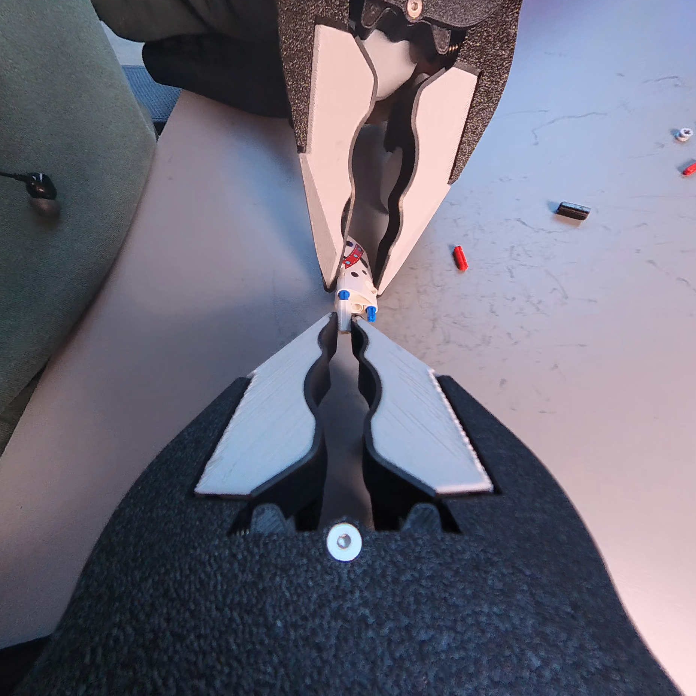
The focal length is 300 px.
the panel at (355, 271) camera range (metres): 0.166
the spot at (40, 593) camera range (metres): 0.137
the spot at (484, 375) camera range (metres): 0.160
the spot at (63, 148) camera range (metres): 0.169
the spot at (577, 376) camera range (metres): 0.157
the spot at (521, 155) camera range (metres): 0.206
